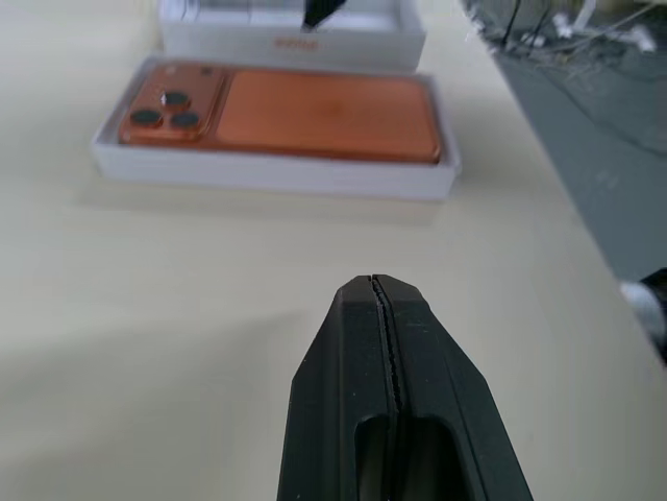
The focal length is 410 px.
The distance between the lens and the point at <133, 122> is 0.19 m.
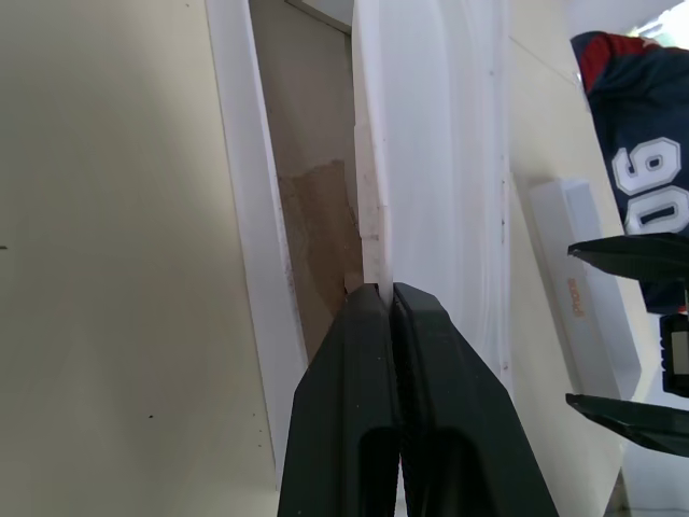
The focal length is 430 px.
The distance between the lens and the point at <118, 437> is 0.10 m.
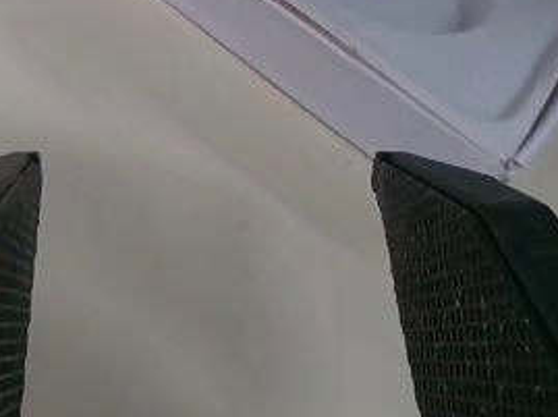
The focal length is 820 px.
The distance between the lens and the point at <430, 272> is 0.09 m.
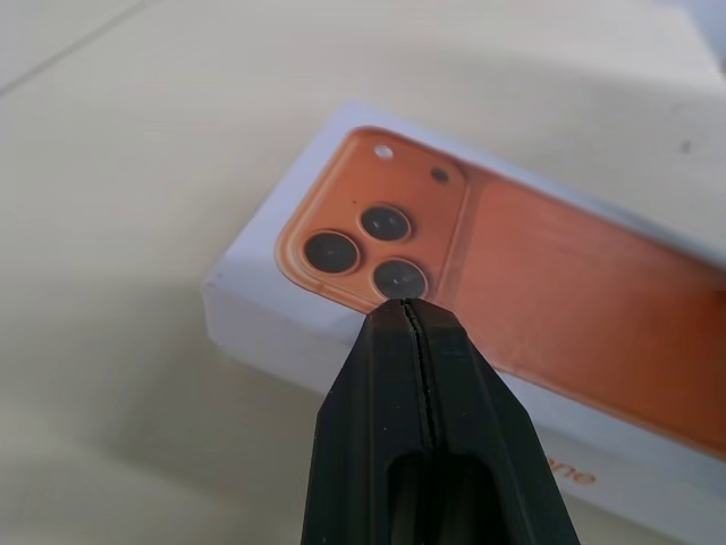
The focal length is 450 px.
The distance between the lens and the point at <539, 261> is 0.12 m.
